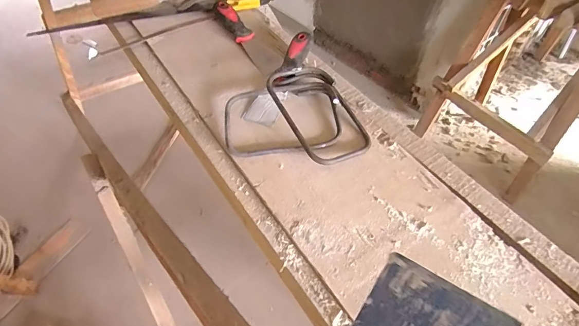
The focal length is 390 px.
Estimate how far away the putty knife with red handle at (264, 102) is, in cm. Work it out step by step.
Edges: (311, 34), (253, 122)
Actual size ≈ 16.2 cm
Size in pixels = sqrt((311 - 253)^2 + (122 - 34)^2) = 105 px
Depth = focal length * actual size / size in pixels = 390 * 16.2 / 105 = 60.2 cm
